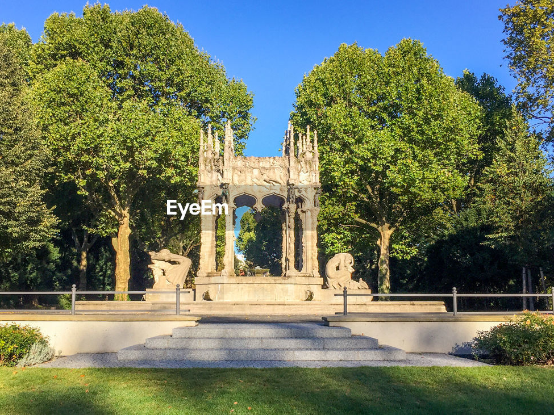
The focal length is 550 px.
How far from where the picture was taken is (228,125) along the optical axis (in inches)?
1217

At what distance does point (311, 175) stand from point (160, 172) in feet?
42.7

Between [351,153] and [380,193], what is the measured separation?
162 inches

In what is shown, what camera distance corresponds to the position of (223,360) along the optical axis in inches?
607

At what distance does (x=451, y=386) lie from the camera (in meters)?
12.6

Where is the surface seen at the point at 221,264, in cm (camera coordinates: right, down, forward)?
(-602, 619, 6022)

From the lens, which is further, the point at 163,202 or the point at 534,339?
the point at 163,202

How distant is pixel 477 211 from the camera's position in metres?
42.6

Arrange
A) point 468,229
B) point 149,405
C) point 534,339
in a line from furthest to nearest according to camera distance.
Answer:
point 468,229 > point 534,339 > point 149,405

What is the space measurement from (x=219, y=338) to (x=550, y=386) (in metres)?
8.79

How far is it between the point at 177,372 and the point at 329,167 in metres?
26.8

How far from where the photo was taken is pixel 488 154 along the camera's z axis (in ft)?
154

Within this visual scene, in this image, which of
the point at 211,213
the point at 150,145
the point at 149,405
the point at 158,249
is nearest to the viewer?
the point at 149,405

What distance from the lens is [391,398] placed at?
11.5 m

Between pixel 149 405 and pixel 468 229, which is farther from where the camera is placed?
pixel 468 229

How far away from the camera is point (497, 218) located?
120 ft

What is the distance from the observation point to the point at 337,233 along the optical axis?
4068 centimetres

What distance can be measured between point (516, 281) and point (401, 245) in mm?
11571

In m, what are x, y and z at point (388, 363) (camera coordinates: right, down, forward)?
(3.01, 4.23, 15.10)

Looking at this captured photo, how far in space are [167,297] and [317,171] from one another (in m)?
10.5

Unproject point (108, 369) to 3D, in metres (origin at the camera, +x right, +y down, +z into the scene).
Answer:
(-4.30, 4.14, 13.98)

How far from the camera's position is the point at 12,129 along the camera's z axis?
97.2 ft

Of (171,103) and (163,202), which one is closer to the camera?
(171,103)
